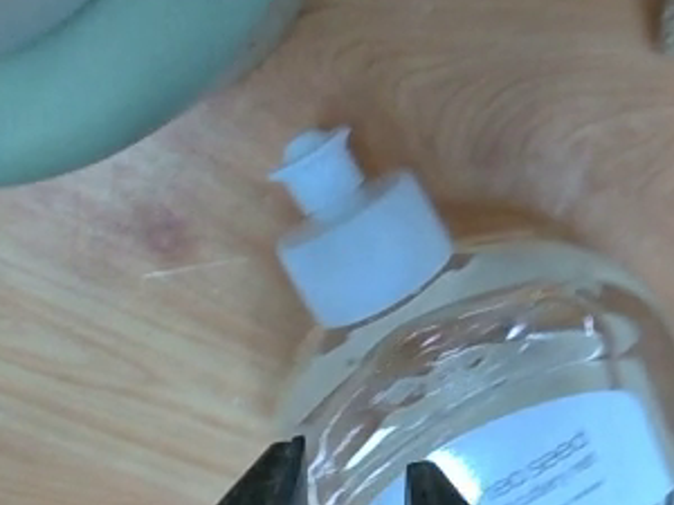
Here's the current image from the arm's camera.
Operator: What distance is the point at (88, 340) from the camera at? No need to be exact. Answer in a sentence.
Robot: The camera is 0.21 meters from the point at (88, 340).
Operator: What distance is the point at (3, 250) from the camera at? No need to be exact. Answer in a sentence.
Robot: The camera is 0.20 meters from the point at (3, 250).
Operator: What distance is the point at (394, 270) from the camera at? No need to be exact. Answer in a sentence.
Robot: The camera is 0.16 meters from the point at (394, 270).
